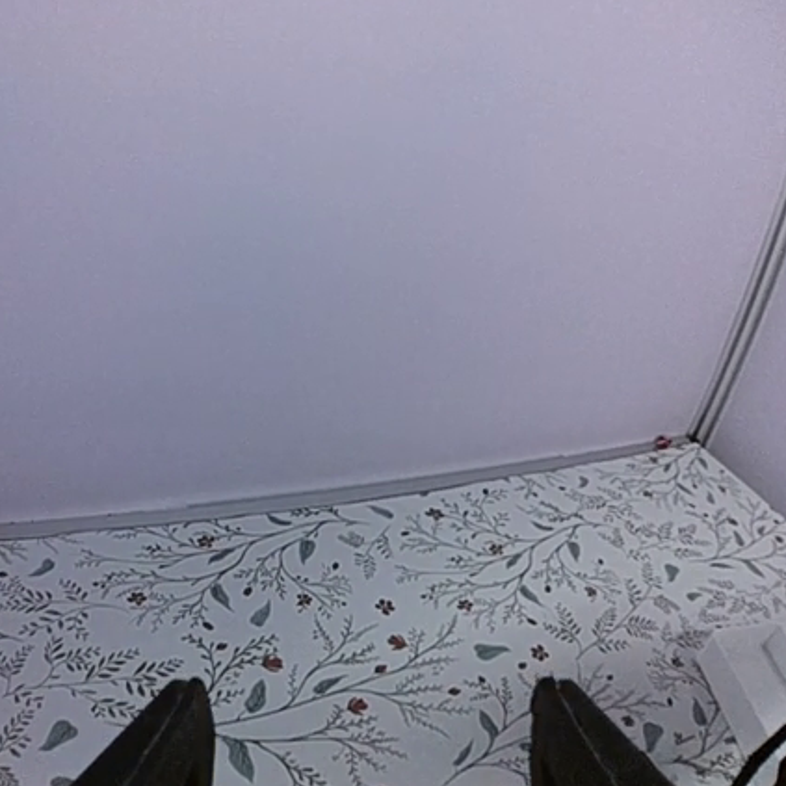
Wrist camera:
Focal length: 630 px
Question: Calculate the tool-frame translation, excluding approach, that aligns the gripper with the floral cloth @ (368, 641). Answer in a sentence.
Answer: It's 0.2cm to the left and 31.1cm down in the gripper's frame.

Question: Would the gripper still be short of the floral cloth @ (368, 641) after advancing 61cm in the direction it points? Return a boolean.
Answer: False

